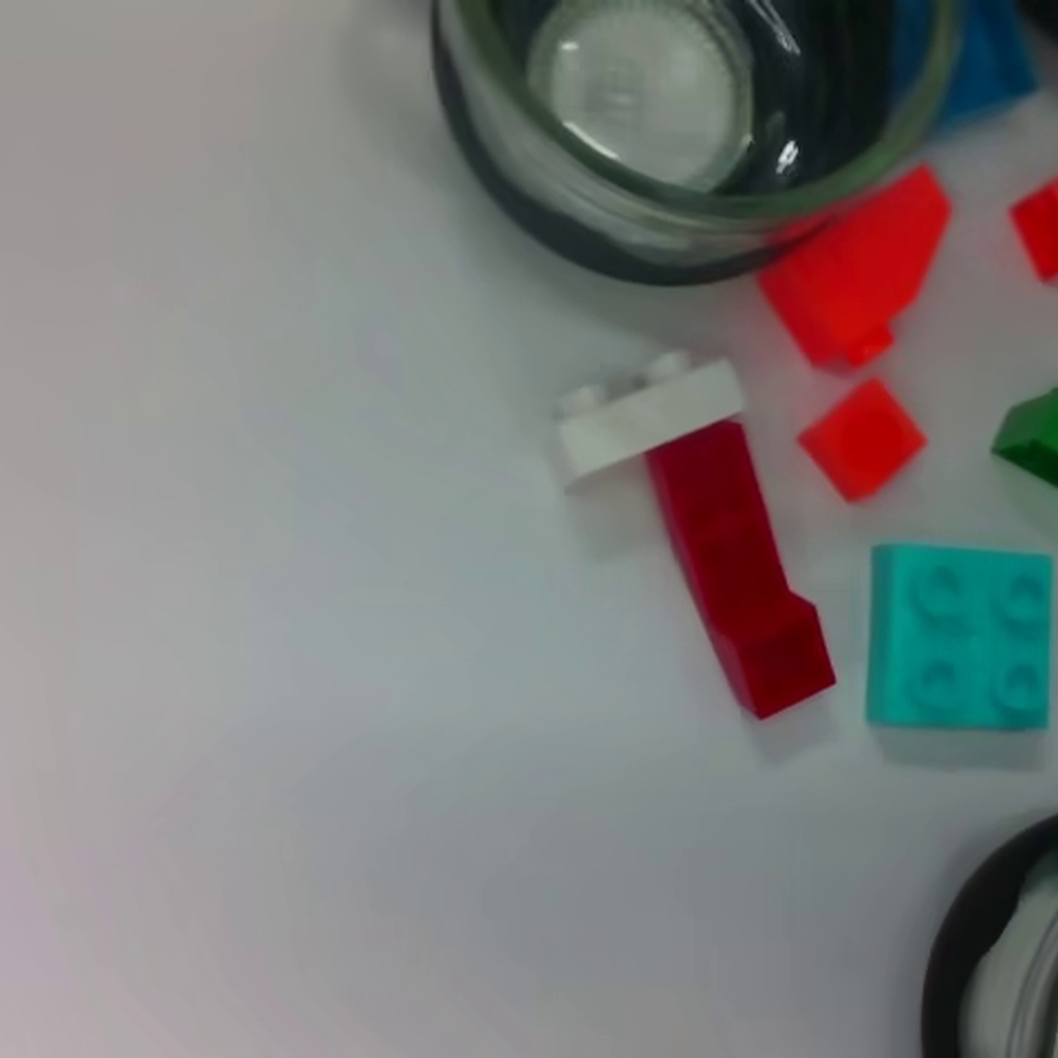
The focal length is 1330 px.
what depth is the teal block at pixel x=962, y=635 at
[cm] -> 24.0 cm
Tell me how wide the teal block at pixel x=962, y=635 is. [cm] -> 3.3 cm
